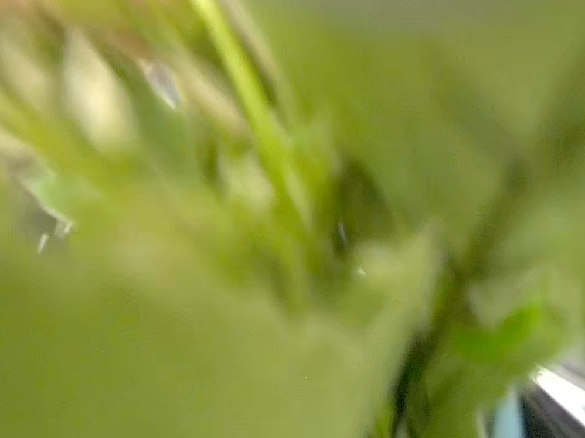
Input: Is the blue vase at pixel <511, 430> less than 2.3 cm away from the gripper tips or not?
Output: no
